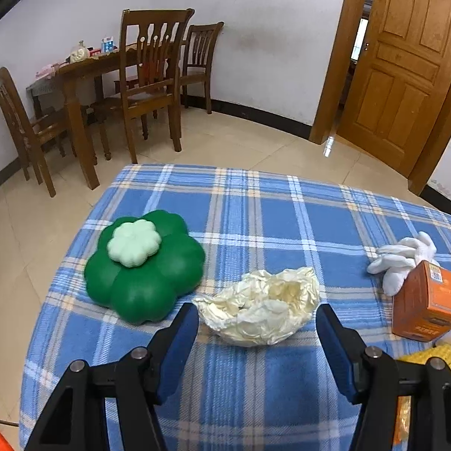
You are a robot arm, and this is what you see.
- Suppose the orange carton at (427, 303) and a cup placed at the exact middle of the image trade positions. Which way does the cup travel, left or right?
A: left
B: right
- B
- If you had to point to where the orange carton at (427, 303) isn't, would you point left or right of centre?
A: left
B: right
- A
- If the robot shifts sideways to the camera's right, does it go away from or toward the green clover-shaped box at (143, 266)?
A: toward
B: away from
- B
